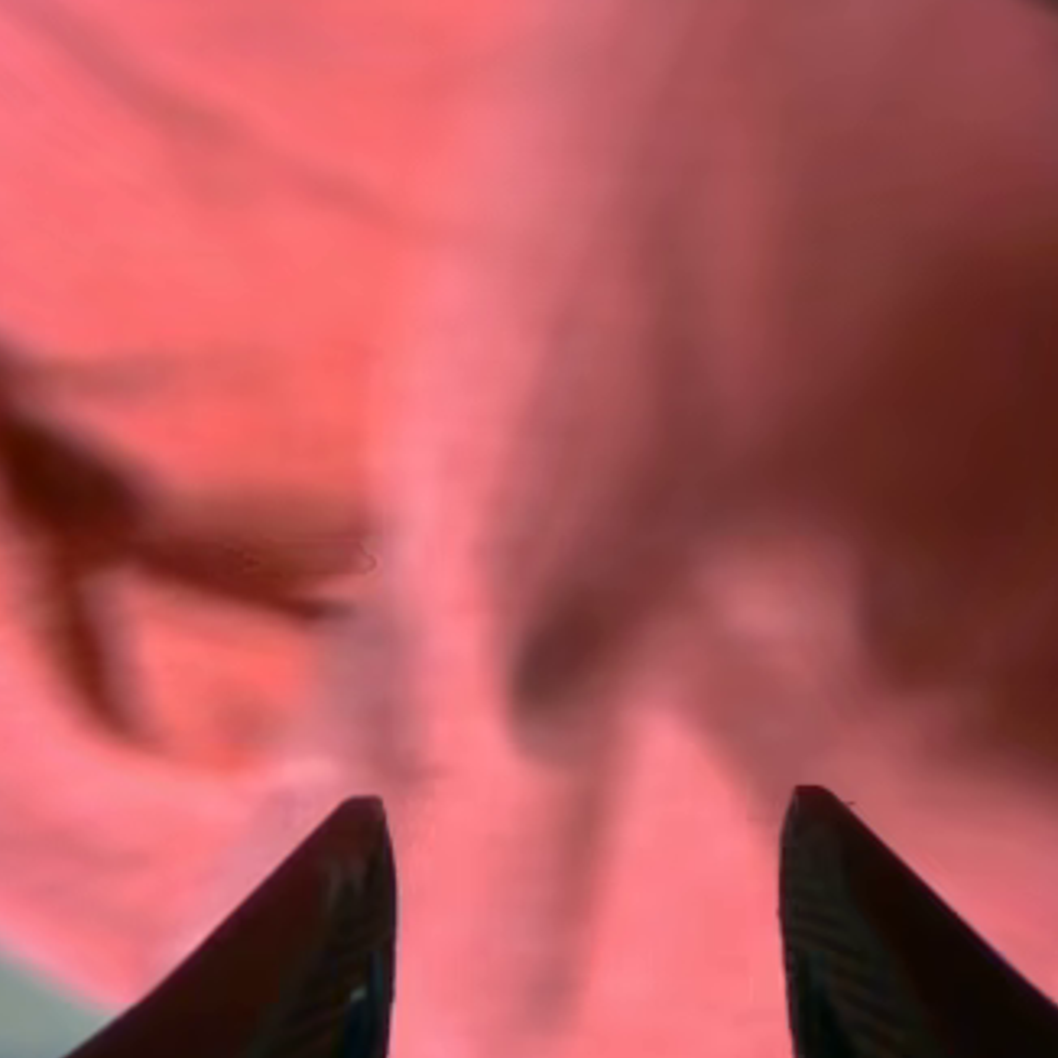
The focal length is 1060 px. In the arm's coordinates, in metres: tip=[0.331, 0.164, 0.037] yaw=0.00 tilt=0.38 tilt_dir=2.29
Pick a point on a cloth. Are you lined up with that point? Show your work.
Cloth: at (984, 462)
Going straight down, the gripper lands at: (673, 706)
Offset right in the picture ≈ 0.037 m
Offset up in the picture ≈ 0.034 m
Picture right, in the arm's axes = (cos(yaw), sin(yaw)) = (cos(0.00), sin(0.00)) = (1.000, 0.000)
Picture up, in the arm's axes = (-sin(yaw), cos(yaw)) = (0.000, 1.000)
Move = offset right × picture right + offset up × picture up = 0.037 × (1.000, 0.000) + 0.034 × (0.000, 1.000) = (0.037, 0.034) m
New position = tip + move = (0.331, 0.164) + (0.037, 0.034) = (0.368, 0.198) m
Distance to move = √(0.037² + 0.034²) = 0.050 m
Lined up (within 0.02 m)? 0.050 ≥ 0.02, so no
